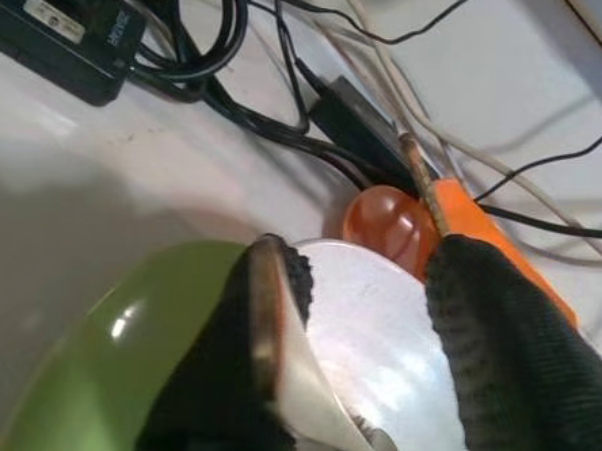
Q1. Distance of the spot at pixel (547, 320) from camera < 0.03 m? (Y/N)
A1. N

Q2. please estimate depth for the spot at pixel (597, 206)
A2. 0.464 m

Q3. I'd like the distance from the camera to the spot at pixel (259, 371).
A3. 0.065 m

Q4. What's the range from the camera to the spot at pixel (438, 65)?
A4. 0.465 m

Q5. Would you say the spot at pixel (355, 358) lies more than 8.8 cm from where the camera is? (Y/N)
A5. Y

